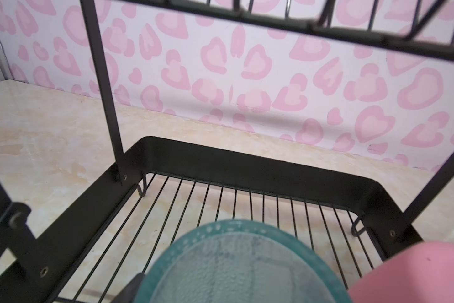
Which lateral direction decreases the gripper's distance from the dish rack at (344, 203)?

right

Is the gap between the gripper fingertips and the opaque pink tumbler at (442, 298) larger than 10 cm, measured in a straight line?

no

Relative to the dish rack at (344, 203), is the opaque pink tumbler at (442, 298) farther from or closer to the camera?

closer

